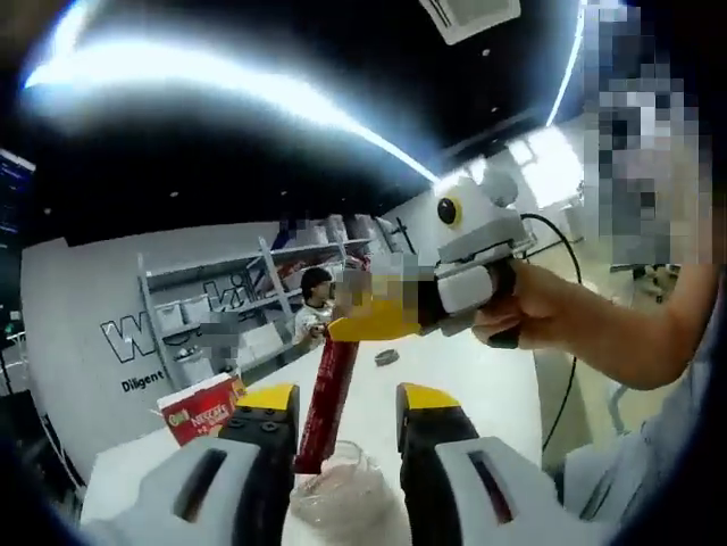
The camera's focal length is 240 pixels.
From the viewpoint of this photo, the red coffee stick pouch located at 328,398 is 0.12 m away.
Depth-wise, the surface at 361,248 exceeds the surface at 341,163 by 1.65 m.
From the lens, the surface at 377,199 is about 5.22 m away.
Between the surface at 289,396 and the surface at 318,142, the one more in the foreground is the surface at 289,396.
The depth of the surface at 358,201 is 4.86 m.
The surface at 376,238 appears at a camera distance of 5.05 m.
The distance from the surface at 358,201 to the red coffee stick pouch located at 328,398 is 5.01 m.
